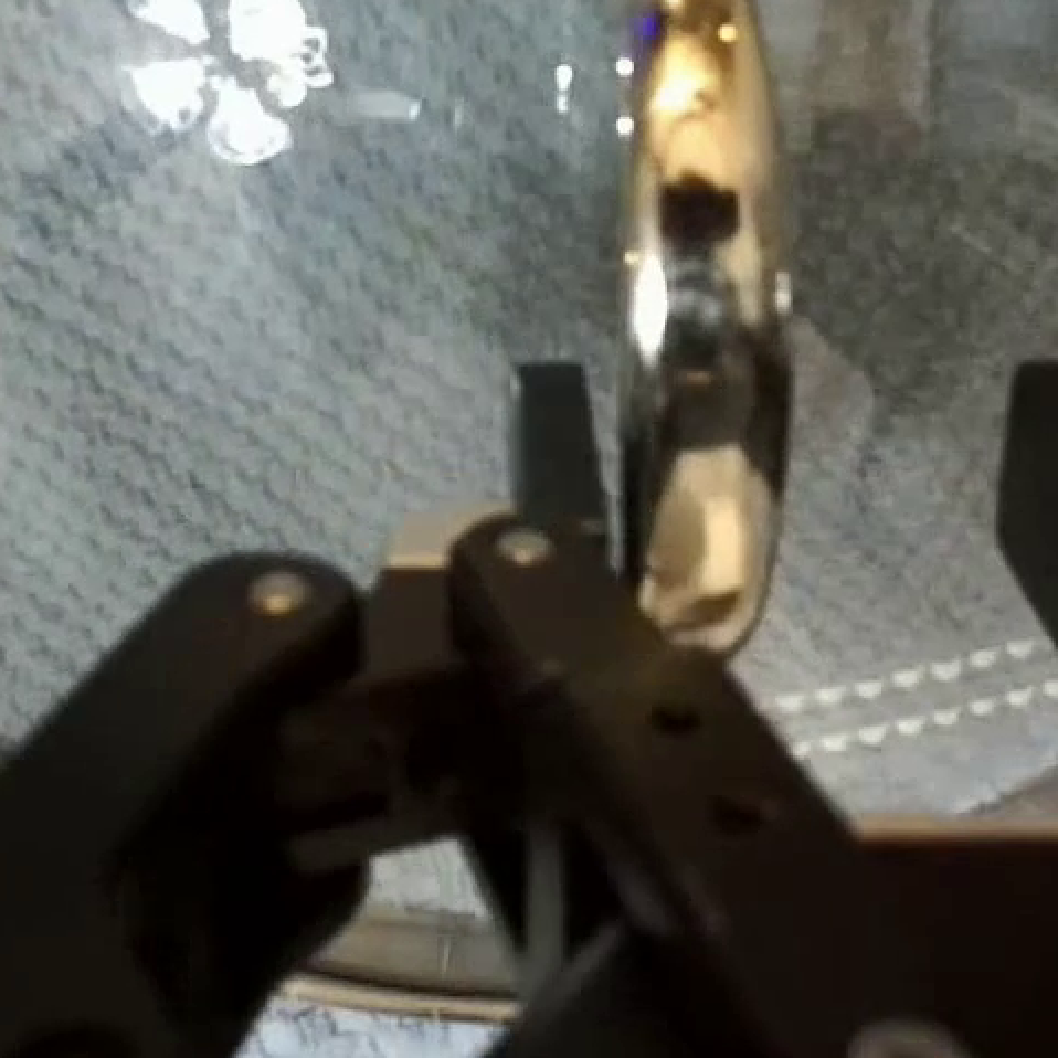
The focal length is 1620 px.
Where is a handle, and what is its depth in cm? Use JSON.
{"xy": [712, 369], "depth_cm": 14.7}
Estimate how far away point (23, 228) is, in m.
0.20
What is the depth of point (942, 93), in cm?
20.6
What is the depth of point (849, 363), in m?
0.22
